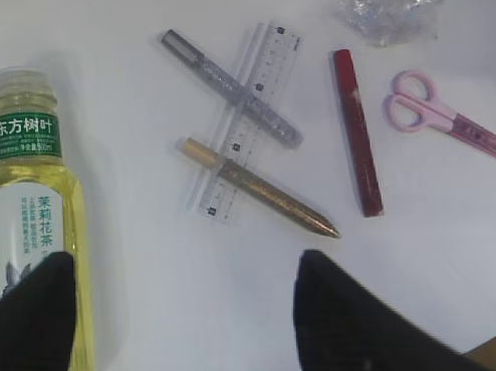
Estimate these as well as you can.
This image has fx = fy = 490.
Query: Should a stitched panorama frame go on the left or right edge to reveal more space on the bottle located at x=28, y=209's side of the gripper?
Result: left
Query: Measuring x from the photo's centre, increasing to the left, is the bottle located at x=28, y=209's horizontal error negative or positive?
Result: positive
